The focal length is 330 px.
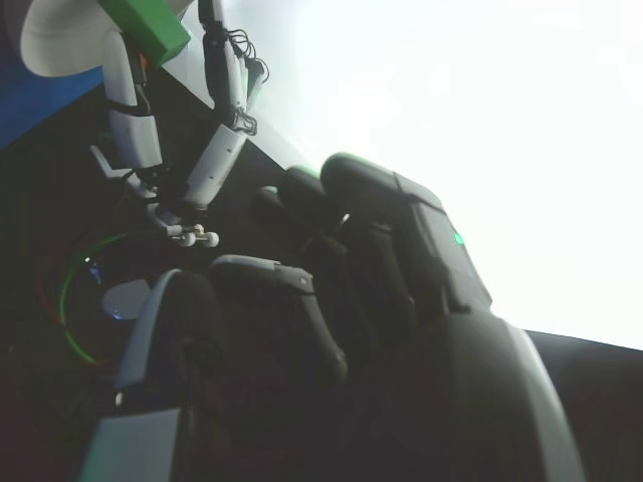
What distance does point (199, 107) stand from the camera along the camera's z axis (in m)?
0.490

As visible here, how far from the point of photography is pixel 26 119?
32.3 cm

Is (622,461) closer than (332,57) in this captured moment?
No

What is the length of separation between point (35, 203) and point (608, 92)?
2.019 feet

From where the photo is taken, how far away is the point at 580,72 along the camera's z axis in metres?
0.311

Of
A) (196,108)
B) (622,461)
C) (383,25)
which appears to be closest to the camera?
(383,25)

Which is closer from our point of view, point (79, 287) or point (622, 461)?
point (79, 287)

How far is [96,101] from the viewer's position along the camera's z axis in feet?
1.282

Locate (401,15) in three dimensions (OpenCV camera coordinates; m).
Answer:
(0.058, -0.244, 0.332)

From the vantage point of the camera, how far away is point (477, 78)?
1.156ft

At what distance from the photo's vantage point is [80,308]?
408 millimetres

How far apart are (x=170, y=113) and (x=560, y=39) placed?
472 millimetres

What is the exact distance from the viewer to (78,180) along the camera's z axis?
0.392 m

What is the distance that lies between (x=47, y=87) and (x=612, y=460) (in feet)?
5.485

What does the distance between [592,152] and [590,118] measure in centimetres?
4.2

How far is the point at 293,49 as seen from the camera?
0.410 meters

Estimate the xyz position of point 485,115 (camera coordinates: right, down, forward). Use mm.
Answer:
(164, -162, 381)

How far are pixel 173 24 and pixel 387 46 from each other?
0.220 metres

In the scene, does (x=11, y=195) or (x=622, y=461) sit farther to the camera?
(x=622, y=461)

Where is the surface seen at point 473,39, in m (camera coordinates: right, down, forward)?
(0.128, -0.214, 0.324)

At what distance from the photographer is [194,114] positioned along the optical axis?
48.5 centimetres

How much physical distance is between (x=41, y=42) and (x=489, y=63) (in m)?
0.375

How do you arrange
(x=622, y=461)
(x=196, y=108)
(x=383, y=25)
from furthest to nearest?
1. (x=622, y=461)
2. (x=196, y=108)
3. (x=383, y=25)
